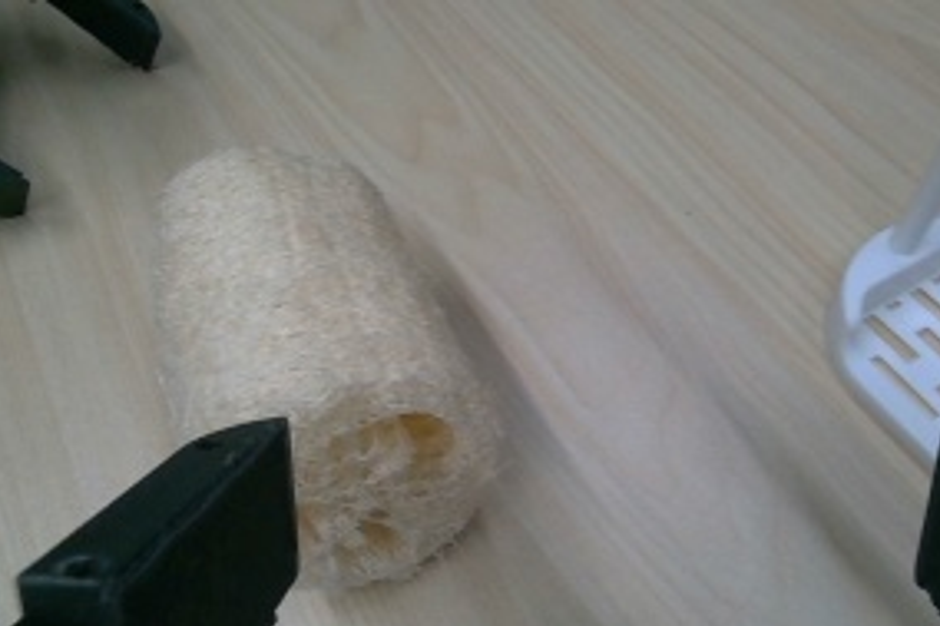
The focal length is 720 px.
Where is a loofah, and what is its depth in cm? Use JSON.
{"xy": [299, 322], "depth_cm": 13.6}
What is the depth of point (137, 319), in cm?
21.5
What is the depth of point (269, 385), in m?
0.128
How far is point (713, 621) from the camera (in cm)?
16.2
